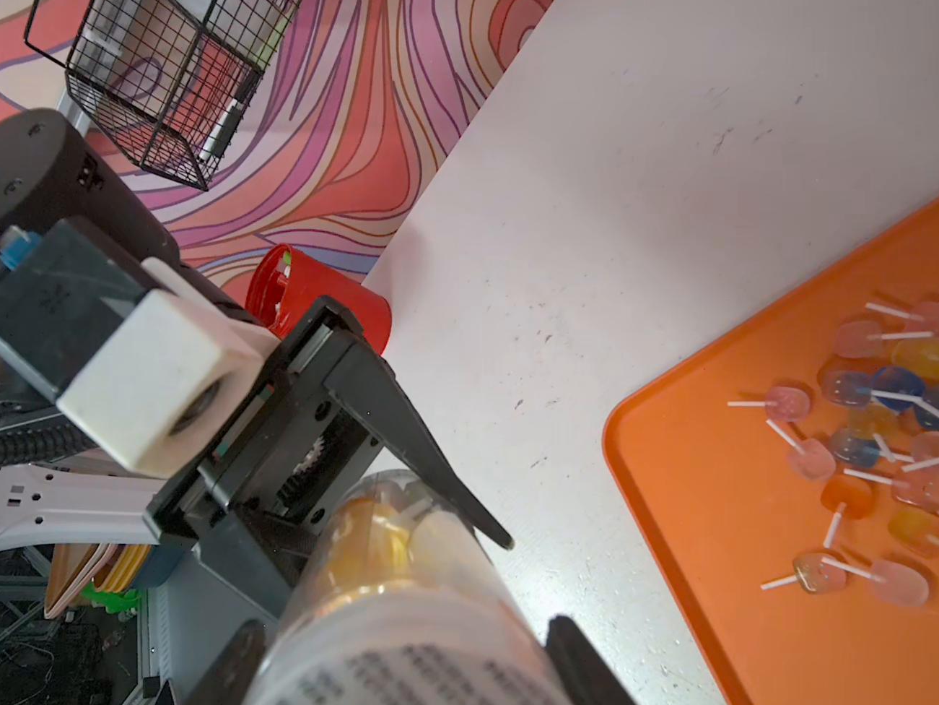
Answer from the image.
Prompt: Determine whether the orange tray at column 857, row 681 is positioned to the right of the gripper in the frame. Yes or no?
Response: yes

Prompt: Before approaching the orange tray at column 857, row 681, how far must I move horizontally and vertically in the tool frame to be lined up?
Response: Move the gripper 237 millimetres right and 167 millimetres down.

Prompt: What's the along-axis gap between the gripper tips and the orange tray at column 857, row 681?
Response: 102 millimetres or so.

